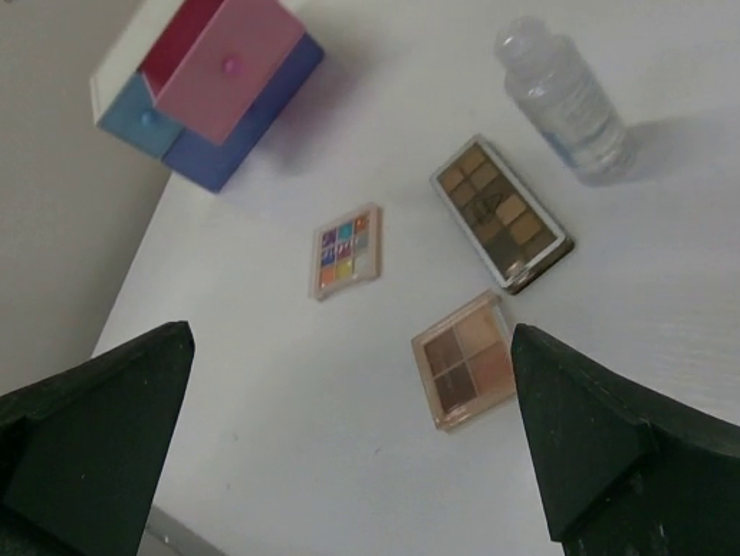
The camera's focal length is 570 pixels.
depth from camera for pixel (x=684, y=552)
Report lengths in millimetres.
66 millimeters.
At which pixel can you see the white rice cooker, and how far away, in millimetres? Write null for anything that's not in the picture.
null
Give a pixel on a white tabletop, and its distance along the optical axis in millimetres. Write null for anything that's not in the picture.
(x=703, y=299), 282 millimeters
